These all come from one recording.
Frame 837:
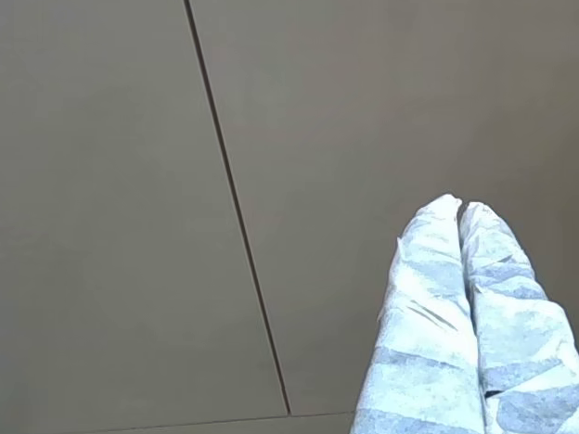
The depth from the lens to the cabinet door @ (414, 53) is 55.9 centimetres.
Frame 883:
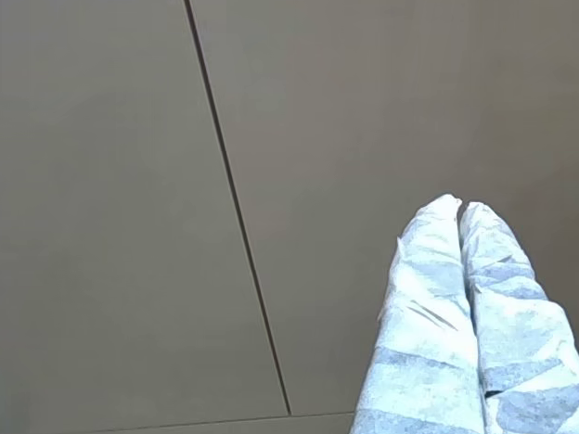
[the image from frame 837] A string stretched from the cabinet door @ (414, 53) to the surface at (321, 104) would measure 10.4 centimetres.
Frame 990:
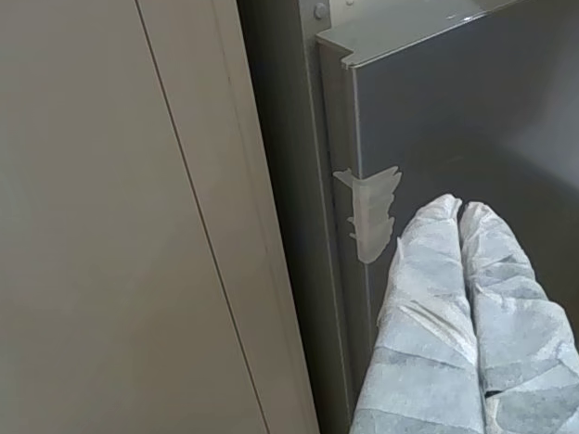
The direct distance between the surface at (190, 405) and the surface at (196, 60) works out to 35.8 centimetres.
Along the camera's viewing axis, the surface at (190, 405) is 63.1 centimetres out.
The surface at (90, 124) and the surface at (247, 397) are 38.0 centimetres apart.
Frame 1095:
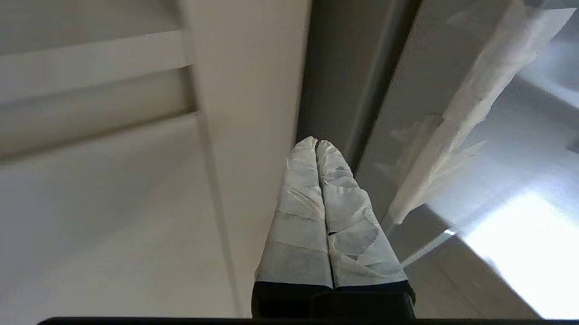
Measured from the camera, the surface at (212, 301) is 34.7 centimetres away.
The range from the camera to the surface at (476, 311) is 108.8 centimetres.
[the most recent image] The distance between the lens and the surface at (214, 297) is 34.3 centimetres.
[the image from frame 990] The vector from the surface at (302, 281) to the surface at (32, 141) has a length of 30.3 centimetres.
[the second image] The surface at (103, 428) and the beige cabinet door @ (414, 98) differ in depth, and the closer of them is the beige cabinet door @ (414, 98).
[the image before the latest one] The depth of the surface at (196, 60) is 43.6 centimetres.
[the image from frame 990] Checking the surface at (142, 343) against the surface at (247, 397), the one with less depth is the surface at (142, 343).
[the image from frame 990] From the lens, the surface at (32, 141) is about 40.6 centimetres away.
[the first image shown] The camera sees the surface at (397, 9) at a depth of 53.4 centimetres.
